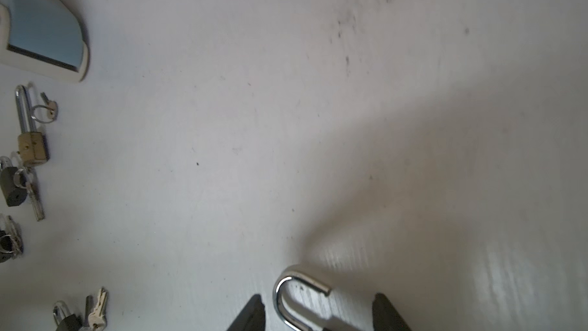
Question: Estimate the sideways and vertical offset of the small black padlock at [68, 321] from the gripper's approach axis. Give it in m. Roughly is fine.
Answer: left 0.24 meters, down 0.12 meters

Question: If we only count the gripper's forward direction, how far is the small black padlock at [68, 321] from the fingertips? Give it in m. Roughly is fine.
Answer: 0.07 meters

